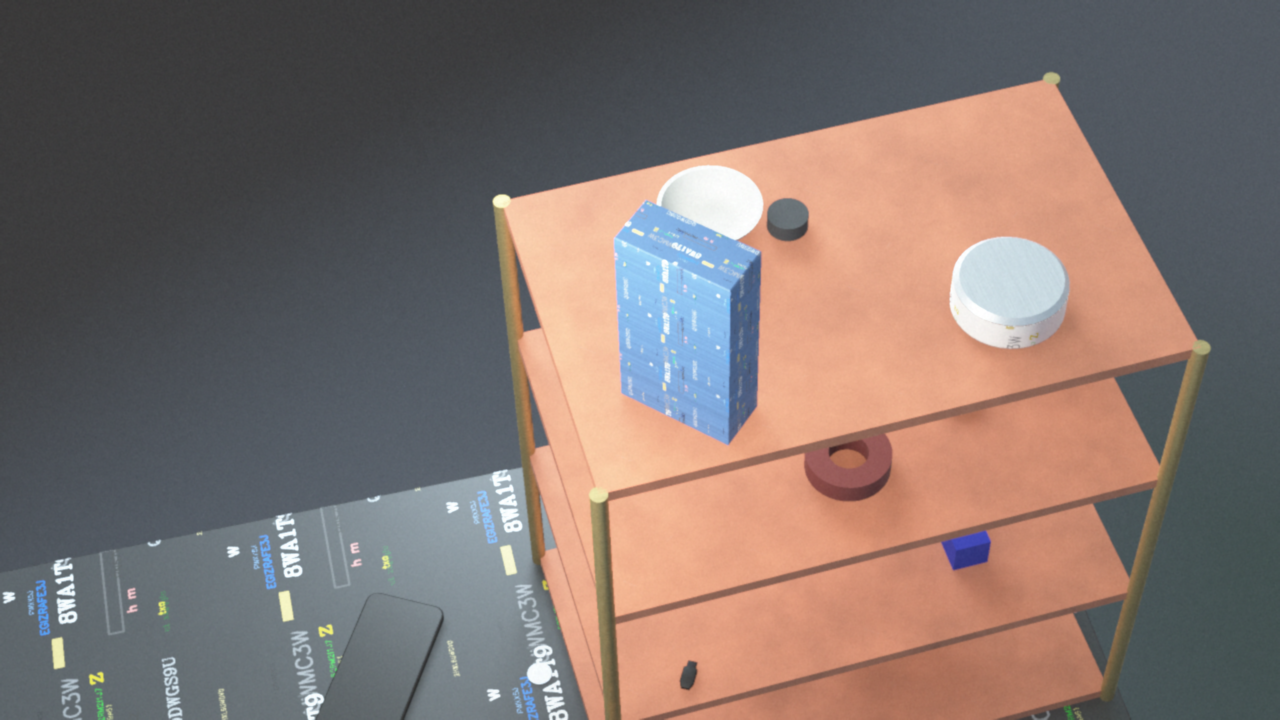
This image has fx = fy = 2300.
Q1. The can located at (1009, 292) to the plug located at (688, 675), how far?
(a) 44 centimetres (b) 26 centimetres
A1. (a)

Q2. Pixel (1161, 312) to the cap located at (787, 219), how far?
(a) 17 centimetres (b) 29 centimetres (c) 78 centimetres (d) 47 centimetres
A2. (b)

Q3. Pixel (663, 548) to pixel (939, 461), how far?
(a) 34 centimetres (b) 49 centimetres (c) 23 centimetres
A3. (c)

Q4. Pixel (686, 716) to pixel (949, 96), how far?
(a) 184 centimetres (b) 108 centimetres (c) 63 centimetres
A4. (a)

Q5. Pixel (466, 396) to pixel (929, 386), how far?
(a) 280 centimetres (b) 173 centimetres
A5. (b)

Q6. Camera-wise, pixel (686, 716) or the can located at (1009, 292), which is closer?
(a) the can located at (1009, 292) (b) pixel (686, 716)
A6. (a)

